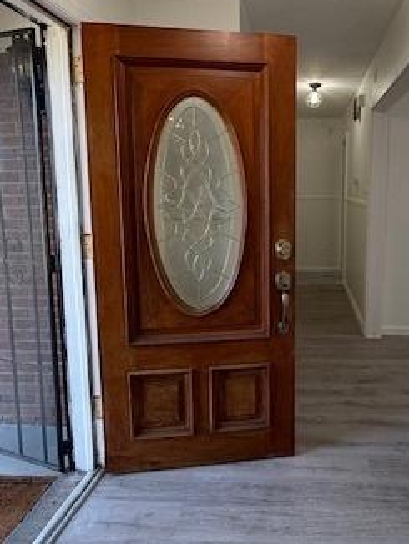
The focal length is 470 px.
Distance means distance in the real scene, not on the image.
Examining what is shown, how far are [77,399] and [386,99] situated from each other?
116 inches

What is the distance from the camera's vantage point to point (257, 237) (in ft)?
7.41

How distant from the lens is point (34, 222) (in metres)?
2.38

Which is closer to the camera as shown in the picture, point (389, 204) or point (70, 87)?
point (70, 87)

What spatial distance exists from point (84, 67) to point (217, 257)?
1.03 m

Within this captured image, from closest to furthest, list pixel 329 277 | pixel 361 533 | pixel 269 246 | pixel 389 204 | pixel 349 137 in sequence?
1. pixel 361 533
2. pixel 269 246
3. pixel 389 204
4. pixel 349 137
5. pixel 329 277

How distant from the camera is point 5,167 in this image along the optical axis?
2452mm

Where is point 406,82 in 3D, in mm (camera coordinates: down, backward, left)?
(-1272, -2885, -1356)

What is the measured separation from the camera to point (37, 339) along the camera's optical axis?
2520 mm

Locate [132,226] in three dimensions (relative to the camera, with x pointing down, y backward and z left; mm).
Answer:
(-219, -2228, 310)

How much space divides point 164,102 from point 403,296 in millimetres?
3029

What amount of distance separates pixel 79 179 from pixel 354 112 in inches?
161

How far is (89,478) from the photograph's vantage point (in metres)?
2.41

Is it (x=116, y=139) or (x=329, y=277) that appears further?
(x=329, y=277)

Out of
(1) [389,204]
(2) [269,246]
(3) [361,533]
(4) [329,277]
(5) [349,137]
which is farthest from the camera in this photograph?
(4) [329,277]

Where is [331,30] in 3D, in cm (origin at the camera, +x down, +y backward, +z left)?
(-175, -319, -93)

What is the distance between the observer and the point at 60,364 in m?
2.41

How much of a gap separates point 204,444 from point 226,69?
182 centimetres

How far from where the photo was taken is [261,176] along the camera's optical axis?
220 centimetres

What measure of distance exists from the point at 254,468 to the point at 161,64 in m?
1.99

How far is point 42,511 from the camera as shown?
2.27m

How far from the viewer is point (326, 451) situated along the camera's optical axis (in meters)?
2.47

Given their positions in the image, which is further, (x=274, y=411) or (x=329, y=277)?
(x=329, y=277)
